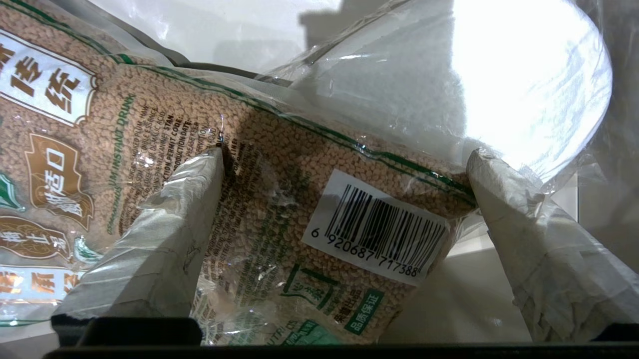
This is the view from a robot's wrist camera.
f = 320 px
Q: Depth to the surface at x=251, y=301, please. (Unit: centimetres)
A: 20.0 cm.
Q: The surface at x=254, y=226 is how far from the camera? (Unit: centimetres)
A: 18.9 cm.
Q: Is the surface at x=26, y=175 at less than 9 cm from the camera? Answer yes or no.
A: No.
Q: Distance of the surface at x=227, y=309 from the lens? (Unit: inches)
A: 7.8 in.
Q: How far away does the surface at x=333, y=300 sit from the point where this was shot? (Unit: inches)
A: 7.8 in.
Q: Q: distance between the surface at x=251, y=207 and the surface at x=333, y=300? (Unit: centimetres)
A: 7.6 cm.
